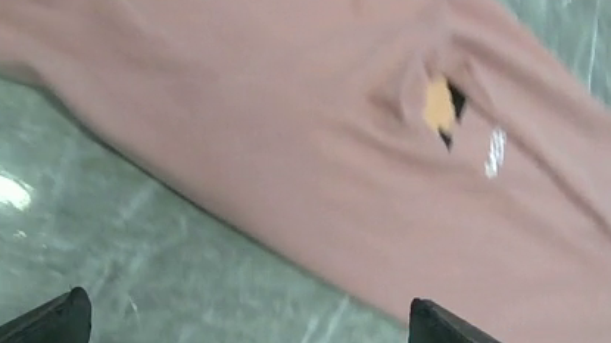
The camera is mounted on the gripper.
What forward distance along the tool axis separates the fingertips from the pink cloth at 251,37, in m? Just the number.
0.213
